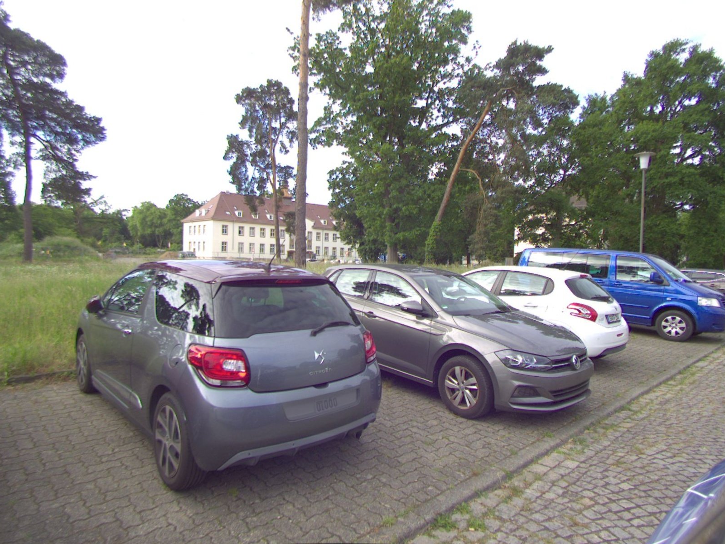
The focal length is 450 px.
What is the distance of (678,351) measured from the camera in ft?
28.8

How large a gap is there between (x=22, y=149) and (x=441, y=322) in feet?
136

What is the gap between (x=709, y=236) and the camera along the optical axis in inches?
1952

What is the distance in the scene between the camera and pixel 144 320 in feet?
11.2

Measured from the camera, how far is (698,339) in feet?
33.9

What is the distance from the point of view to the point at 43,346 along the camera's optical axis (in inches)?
212

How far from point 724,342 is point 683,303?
1073mm

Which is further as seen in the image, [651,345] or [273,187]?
[273,187]

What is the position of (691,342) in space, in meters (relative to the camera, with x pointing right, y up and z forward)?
(6.90, -1.43, 9.84)

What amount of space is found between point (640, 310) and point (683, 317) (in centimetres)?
79

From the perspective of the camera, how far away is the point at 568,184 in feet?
162

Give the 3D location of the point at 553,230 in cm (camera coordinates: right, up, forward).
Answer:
(1919, 401, 4633)

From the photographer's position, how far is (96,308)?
4.06 m

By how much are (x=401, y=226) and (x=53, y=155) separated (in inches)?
1272

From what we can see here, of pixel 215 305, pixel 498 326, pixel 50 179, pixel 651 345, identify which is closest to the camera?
pixel 215 305

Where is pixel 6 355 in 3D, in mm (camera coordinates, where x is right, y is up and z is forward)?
(-4056, -918, 4927)

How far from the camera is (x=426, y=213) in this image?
143 feet

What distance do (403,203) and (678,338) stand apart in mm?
37531

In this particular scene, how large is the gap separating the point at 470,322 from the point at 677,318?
809 centimetres

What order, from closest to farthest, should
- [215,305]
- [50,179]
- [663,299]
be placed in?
1. [215,305]
2. [663,299]
3. [50,179]

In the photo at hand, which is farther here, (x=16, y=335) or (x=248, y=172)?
(x=248, y=172)

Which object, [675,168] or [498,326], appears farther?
[675,168]

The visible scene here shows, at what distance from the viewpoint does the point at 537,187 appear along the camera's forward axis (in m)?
46.7
